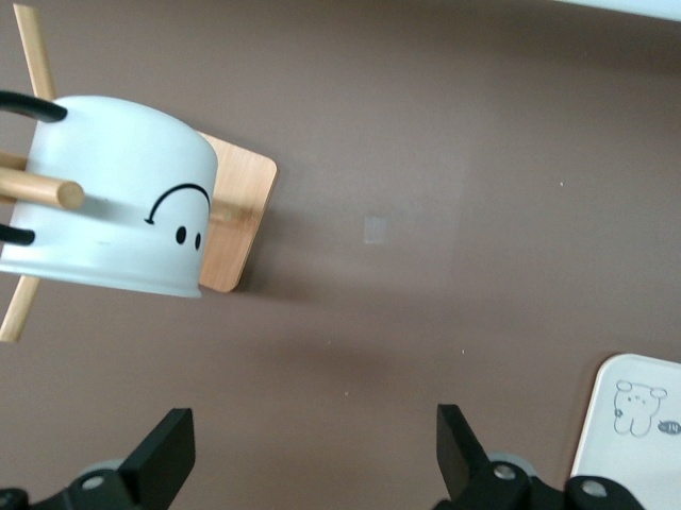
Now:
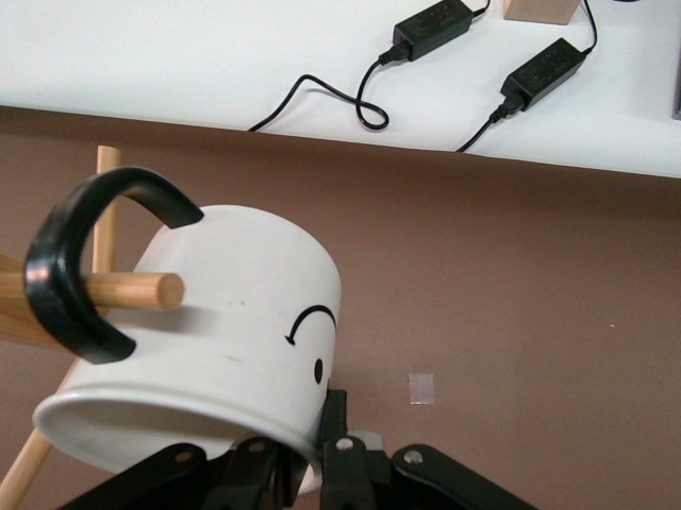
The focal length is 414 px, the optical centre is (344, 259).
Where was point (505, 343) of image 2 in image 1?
[457, 194]
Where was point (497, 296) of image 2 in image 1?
[457, 149]
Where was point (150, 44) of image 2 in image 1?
out of view
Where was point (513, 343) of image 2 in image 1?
[464, 195]
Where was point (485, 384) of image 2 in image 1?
[432, 229]
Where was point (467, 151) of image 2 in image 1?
out of view
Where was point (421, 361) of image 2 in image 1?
[377, 206]
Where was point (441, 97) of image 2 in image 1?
out of view
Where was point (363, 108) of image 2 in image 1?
out of view
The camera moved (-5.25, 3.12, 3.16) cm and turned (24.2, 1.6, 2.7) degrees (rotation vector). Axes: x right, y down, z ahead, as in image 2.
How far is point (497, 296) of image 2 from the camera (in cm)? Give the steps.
In image 1: (457, 149)
Lens distortion: small
Without the rotation = (457, 149) rotated by (-24.2, -1.6, -2.7) degrees = (441, 322)
Disparity in x = 441 - 497 = -56 px
Pixels from centre = 441 - 344 = 97 px
Depth = (focal length * move right - pixels from centre * move ahead) / disparity = (414 * (-5.25) - 97 * 3.16) / (-56) = (-2173.5 - 306.52) / (-56) = -2480.02 / (-56) = 44.3 cm
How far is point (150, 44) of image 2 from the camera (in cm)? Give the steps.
In image 1: out of view, so can't triangulate
Estimated depth: about 57.2 cm
